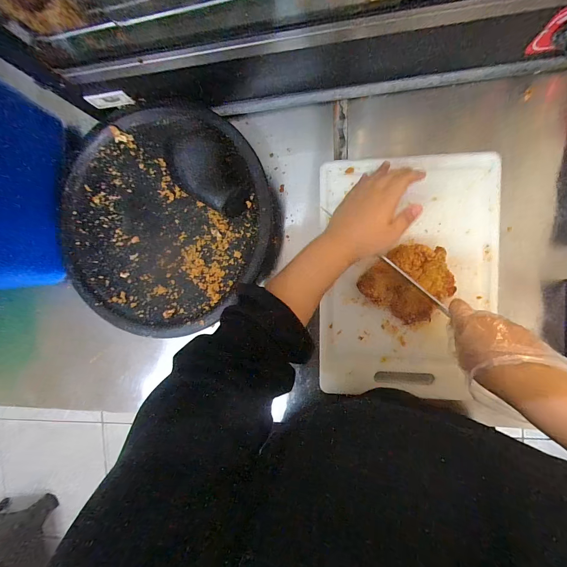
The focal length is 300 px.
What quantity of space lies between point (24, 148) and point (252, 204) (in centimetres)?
36.6

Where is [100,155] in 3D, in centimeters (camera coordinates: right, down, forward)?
(-28.2, -19.7, 46.6)

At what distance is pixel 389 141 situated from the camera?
93.2 centimetres

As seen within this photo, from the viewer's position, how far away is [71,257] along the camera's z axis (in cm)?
47.6

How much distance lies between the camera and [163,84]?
16.11 inches

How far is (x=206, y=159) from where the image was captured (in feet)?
1.351

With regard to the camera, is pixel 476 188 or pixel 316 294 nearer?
pixel 316 294

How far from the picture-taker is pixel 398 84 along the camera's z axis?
17.14 inches

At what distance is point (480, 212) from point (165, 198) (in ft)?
1.504

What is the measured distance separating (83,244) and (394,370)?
1.695ft

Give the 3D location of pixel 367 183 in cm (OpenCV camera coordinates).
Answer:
(10.8, -12.9, 38.6)

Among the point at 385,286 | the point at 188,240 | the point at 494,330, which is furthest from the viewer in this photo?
the point at 188,240

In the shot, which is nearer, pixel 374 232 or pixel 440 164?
pixel 374 232

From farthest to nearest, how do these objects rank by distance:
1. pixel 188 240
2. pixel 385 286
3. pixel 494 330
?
pixel 188 240
pixel 385 286
pixel 494 330

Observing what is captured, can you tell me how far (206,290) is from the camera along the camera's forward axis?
0.451 m

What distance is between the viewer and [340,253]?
346 millimetres

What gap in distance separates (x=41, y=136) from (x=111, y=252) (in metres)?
0.214

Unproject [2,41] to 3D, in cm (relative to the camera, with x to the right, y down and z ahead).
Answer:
(-30.9, -26.6, 33.1)

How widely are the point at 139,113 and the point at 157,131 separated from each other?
44mm

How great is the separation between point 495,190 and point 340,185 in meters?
0.213

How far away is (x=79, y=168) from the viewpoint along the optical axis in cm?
47.1

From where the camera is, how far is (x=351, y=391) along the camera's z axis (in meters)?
0.451

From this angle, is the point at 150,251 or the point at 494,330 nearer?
the point at 494,330
